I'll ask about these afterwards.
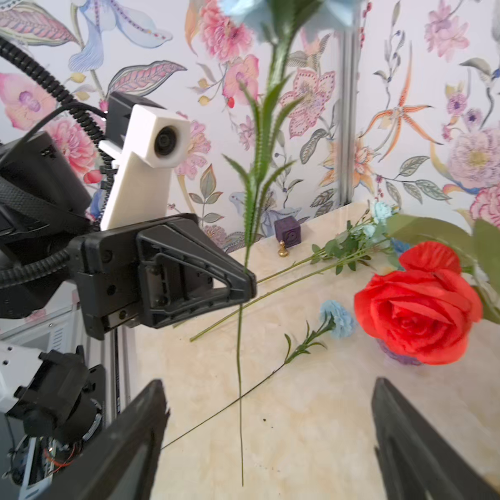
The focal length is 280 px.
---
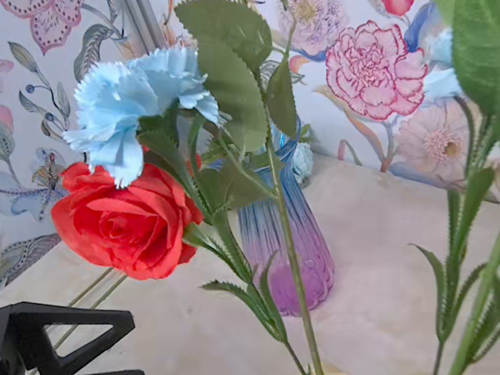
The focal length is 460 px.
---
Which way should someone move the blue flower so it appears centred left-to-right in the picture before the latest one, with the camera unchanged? left
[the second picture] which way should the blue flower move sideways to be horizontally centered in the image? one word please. right
